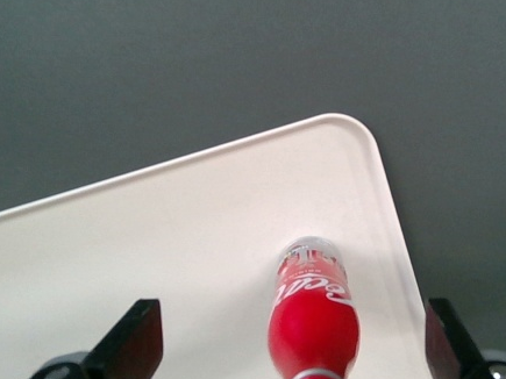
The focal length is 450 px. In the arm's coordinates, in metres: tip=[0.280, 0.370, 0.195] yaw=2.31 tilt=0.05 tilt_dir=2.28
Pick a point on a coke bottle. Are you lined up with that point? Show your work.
Coke bottle: pixel (314, 313)
Where the gripper would land: (291, 190)
Offset right in the image ≈ 0.010 m
Offset up in the image ≈ -0.027 m
Image right, in the arm's axes = (cos(yaw), sin(yaw)) = (cos(2.31), sin(2.31)) = (-0.674, 0.739)
Image up, in the arm's axes = (-sin(yaw), cos(yaw)) = (-0.739, -0.674)
Move = offset right * image right + offset up * image up = 0.010 * (-0.674, 0.739) + (-0.027) * (-0.739, -0.674) = (0.013, 0.026) m
Target = tip + move = (0.280, 0.370) + (0.013, 0.026) = (0.293, 0.396) m
Length of the move = sqrt(0.013^2 + 0.026^2) = 0.029 m
Lined up (within 0.02 m)? 0.029 >= 0.02, so no
